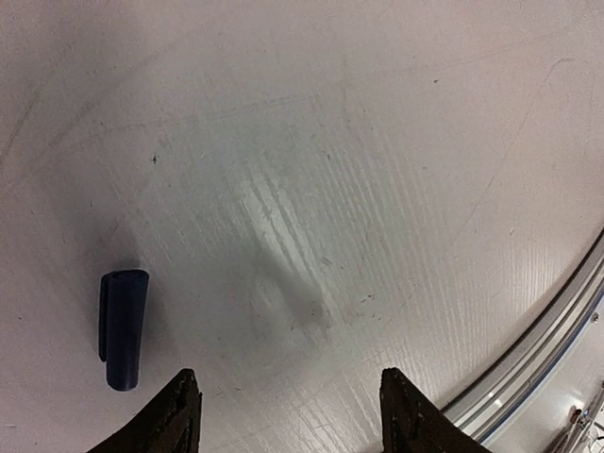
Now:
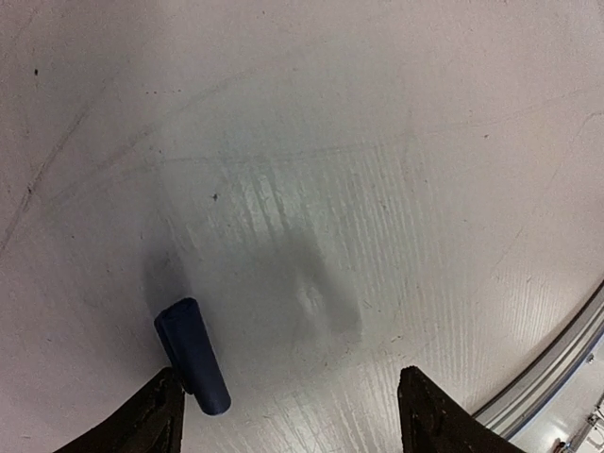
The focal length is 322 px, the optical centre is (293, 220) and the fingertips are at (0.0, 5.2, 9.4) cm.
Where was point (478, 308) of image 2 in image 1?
[457, 263]
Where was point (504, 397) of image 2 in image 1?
[504, 363]
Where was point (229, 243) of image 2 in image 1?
[173, 203]
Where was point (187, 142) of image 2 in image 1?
[125, 112]
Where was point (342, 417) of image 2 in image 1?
[322, 388]
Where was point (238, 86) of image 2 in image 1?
[167, 55]
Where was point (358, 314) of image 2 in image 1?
[317, 272]
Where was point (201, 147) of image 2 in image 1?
[138, 115]
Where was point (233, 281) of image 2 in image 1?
[180, 241]
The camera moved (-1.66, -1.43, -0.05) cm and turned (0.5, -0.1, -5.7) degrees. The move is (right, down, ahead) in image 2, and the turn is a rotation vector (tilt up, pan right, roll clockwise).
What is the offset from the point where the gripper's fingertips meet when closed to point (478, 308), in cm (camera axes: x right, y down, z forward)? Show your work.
Same point in image 1: (457, 263)
Lens distortion: too large to triangulate
Depth by eye ~ 13.5 cm
Right of the camera ~ 8.9 cm
Down from the camera ~ 4.3 cm
Offset = (right, down, depth) - fingertips = (8.9, 4.3, 13.5) - (0.0, 5.2, 9.4) = (8.9, -0.9, 4.1) cm
Is that point where the fingertips would close? no
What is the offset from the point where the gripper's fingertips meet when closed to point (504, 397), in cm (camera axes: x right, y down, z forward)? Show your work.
Same point in image 1: (504, 363)
Lens distortion: too large to triangulate
Depth by eye ~ 17.1 cm
Right of the camera ~ 15.0 cm
Down from the camera ~ 12.6 cm
Offset = (right, down, depth) - fingertips = (15.0, 12.6, 17.1) - (0.0, 5.2, 9.4) = (15.0, 7.4, 7.7) cm
Is that point where the fingertips would close? no
